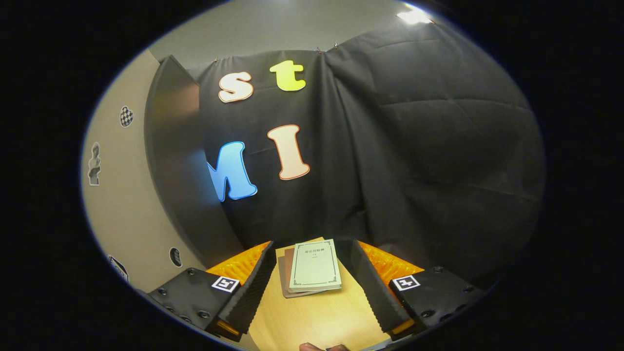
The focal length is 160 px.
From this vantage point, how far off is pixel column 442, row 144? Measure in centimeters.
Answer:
approx. 17.8 centimeters
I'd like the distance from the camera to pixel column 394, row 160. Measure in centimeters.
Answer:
approx. 26.7 centimeters
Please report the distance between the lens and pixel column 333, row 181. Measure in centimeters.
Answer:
approx. 35.3 centimeters
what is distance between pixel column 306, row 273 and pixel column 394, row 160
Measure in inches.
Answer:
approx. 10.6 inches
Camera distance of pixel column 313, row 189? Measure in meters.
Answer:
approx. 0.358 meters
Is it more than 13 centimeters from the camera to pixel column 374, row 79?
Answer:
yep
